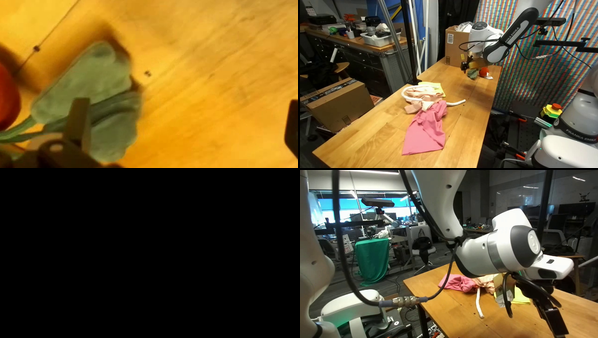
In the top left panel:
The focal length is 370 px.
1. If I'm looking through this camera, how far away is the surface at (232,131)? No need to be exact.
32 centimetres from the camera.
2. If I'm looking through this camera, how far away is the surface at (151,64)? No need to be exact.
28 centimetres from the camera.
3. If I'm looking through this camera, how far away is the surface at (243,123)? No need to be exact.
31 centimetres from the camera.
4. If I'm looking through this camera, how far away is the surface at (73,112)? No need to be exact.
14 centimetres from the camera.
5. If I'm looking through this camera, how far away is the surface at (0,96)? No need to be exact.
26 centimetres from the camera.
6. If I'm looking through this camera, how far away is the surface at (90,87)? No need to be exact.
26 centimetres from the camera.
